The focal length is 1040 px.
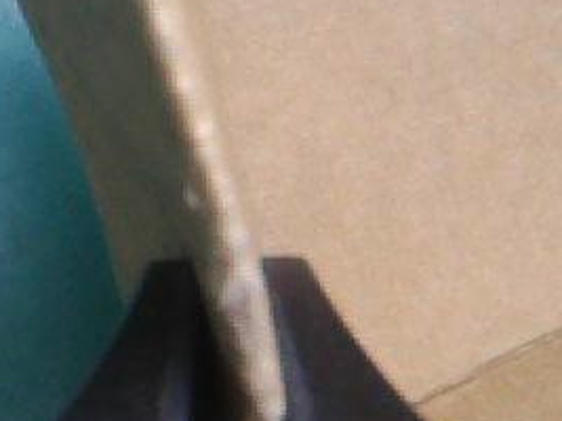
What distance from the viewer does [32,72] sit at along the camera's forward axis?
297mm

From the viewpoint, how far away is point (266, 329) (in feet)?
0.332

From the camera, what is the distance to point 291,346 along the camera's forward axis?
97 mm

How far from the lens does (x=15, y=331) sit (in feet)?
0.952

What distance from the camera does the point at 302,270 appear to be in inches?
4.52

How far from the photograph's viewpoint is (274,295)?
10.6 centimetres

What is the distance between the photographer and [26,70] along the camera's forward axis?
29.7cm

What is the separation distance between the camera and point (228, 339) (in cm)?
10.3

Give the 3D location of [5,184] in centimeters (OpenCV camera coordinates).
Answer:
(-7.8, -0.7, 29.3)

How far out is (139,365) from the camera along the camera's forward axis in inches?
3.68

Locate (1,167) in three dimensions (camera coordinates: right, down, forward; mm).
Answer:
(-79, -12, 293)
